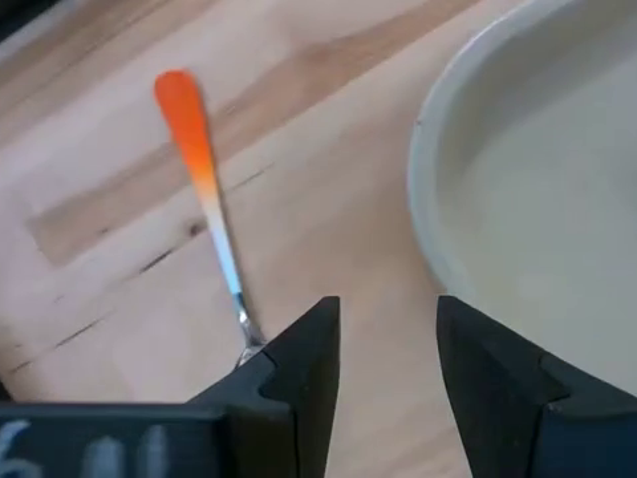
Ignoring left-right and up-down, how far ahead of the fingers along the approach axis is the spoon at pixel (210,213)? [cm] Roughly is fine. Don't use digits. Answer: Eight centimetres
how far left right up down to get on the spoon at pixel (210,213)
[cm] Roughly is fine. Don't use digits. Answer: Seven centimetres to the left; zero centimetres up
